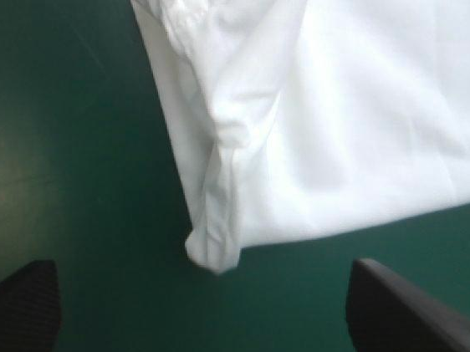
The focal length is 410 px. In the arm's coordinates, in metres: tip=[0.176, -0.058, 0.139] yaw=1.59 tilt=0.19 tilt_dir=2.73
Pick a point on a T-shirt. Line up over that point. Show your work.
T-shirt: pixel (214, 252)
Where the gripper would land: (194, 231)
Gap right in the picture: about 0.007 m
Gap up in the picture: about -0.008 m
Picture right, in the arm's axes = (cos(yaw), sin(yaw)) = (cos(1.59), sin(1.59)) = (-0.019, 1.000)
Picture up, in the arm's axes = (-sin(yaw), cos(yaw)) = (-1.000, -0.019)
Move = gap right * picture right + gap up * picture up = 0.007 * (-0.019, 1.000) + (-0.008) * (-1.000, -0.019) = (0.008, 0.007) m
New position = tip + move = (0.176, -0.058) + (0.008, 0.007) = (0.184, -0.051) m
Length of the move = sqrt(0.008^2 + 0.007^2) = 0.011 m
Lined up to begin with (within 0.02 m)? 0.011 < 0.02, so yes
